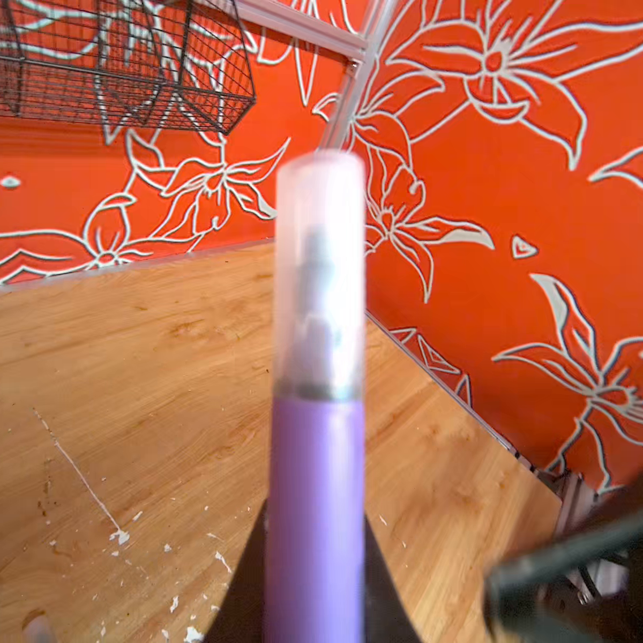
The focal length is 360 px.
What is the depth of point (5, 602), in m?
0.294
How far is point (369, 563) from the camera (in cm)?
7.1
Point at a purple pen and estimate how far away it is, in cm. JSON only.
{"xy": [314, 510], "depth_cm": 4.8}
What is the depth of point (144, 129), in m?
0.533
